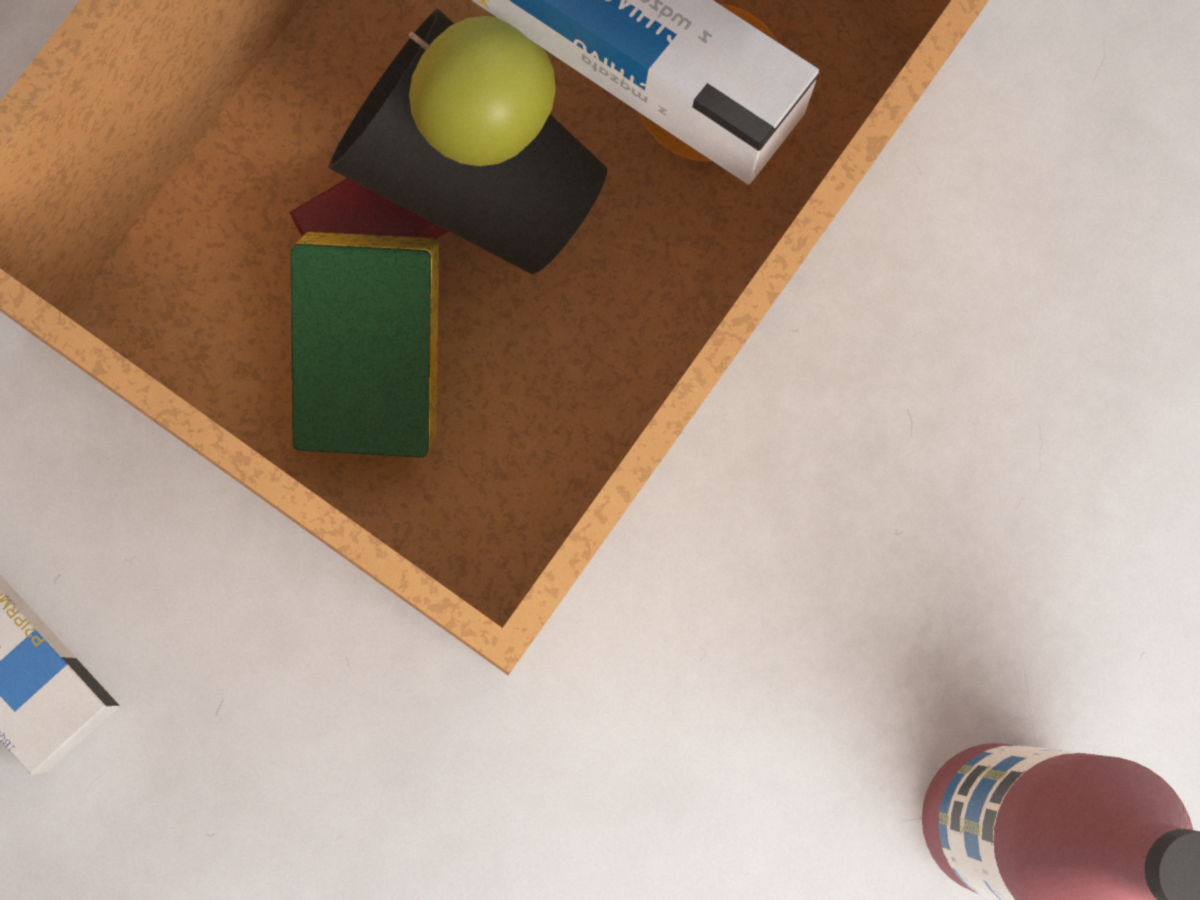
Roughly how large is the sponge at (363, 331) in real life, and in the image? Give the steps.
True span ≈ 10.6 cm
Endpoints: (362, 453), (364, 235)
Span in the image = √((364 − 362)² + (453 − 235)²) = 218 px
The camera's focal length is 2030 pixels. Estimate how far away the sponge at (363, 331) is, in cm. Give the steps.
Distance = focal length × true span / span in the image = 2030 × 10.6 / 218 = 98.7 cm
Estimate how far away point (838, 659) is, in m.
1.027
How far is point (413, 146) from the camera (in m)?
0.926
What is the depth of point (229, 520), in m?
1.020
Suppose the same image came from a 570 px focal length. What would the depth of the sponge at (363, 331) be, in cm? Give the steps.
Distance = focal length × true span / span in the image = 570 × 10.6 / 218 = 27.7 cm
